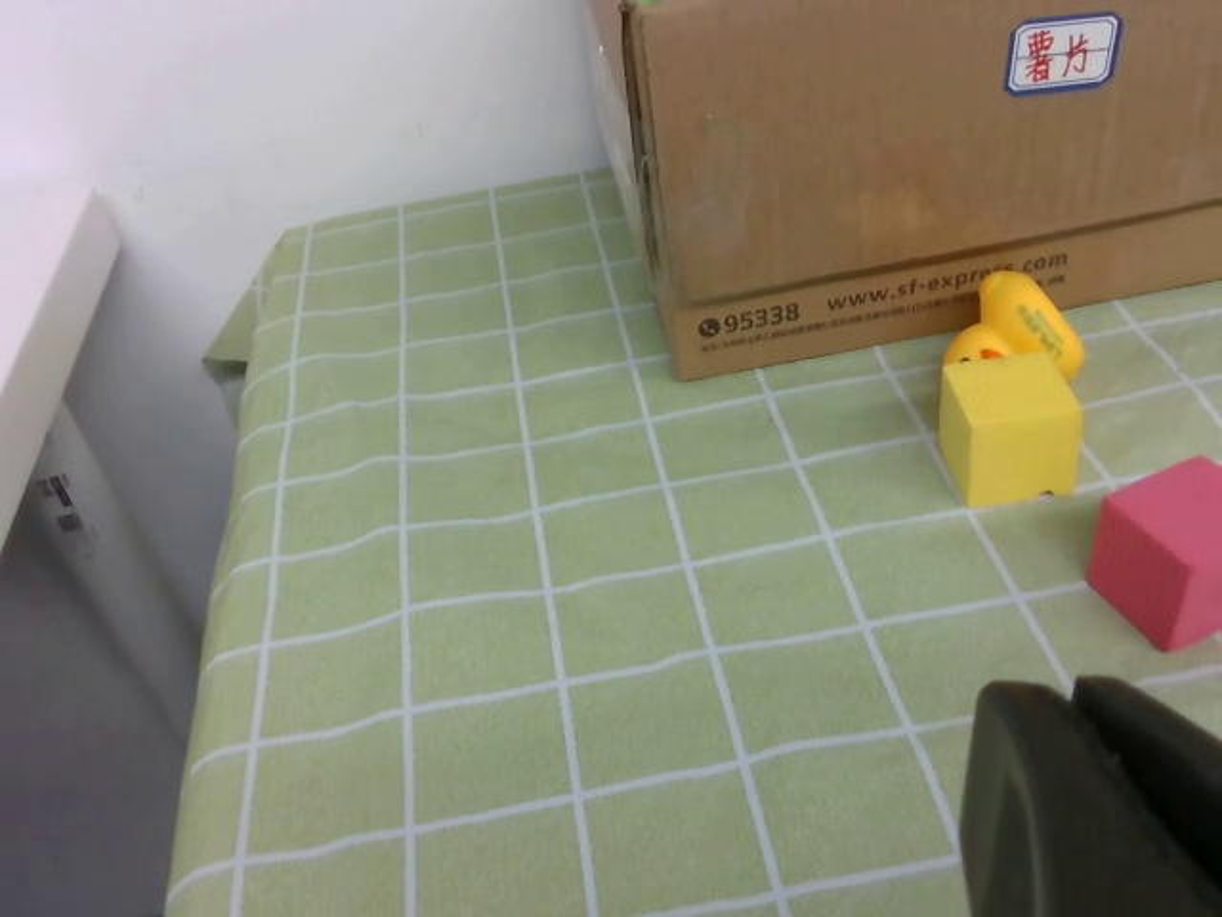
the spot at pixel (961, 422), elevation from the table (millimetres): 31
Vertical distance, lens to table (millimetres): 294
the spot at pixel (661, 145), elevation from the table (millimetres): 111
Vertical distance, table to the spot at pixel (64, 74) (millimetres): 92
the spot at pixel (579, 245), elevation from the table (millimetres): 0
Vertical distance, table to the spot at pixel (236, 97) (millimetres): 66
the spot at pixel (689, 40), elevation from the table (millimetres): 146
